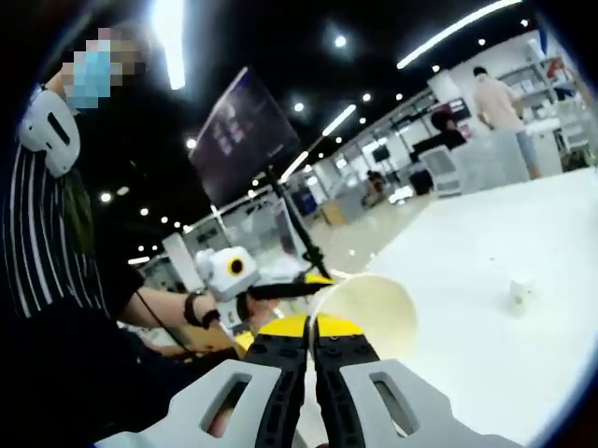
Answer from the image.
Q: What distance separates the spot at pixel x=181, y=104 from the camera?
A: It's 177.0 centimetres away.
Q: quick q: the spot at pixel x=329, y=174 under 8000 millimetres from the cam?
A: yes
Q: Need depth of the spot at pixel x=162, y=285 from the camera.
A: The camera is 453.7 centimetres from the spot at pixel x=162, y=285.
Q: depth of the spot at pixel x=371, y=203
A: Looks like 511.6 centimetres.
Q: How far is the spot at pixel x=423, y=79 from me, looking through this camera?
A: It's 337.0 centimetres away.
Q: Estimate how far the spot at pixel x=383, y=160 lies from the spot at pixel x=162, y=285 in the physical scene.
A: Looks like 704.5 centimetres.
